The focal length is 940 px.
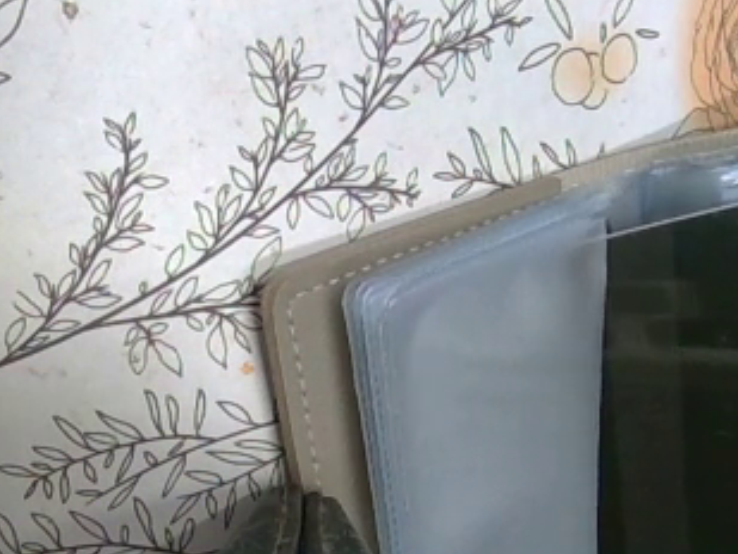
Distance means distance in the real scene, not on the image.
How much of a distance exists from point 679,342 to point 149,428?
9.6cm

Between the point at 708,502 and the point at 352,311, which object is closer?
the point at 352,311

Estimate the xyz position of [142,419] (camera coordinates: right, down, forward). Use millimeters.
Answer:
(-32, 20, 131)

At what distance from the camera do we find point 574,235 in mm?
161

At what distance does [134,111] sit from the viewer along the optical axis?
122 millimetres

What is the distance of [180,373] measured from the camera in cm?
13.3

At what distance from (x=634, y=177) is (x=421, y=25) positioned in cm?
5.2

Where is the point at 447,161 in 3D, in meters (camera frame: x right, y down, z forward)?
(0.012, -0.018, 0.151)

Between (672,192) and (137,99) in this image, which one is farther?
(672,192)

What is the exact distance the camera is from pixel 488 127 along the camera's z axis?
0.154 m

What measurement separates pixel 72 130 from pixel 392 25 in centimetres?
4.9

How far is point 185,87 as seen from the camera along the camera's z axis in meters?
0.125

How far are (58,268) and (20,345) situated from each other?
0.011 m

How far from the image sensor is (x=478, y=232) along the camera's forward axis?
15.3 cm

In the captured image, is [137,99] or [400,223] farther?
[400,223]

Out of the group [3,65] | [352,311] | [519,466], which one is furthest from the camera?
[519,466]

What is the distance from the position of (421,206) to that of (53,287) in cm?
5.9

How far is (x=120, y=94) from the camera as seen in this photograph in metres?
0.120

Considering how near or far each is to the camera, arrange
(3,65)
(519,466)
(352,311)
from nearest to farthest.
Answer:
(3,65) < (352,311) < (519,466)

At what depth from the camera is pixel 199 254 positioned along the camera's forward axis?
0.131m

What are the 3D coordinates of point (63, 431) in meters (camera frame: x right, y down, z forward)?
(-0.042, 0.021, 0.124)

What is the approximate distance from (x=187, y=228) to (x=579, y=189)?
72mm

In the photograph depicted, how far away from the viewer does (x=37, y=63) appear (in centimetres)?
11.4
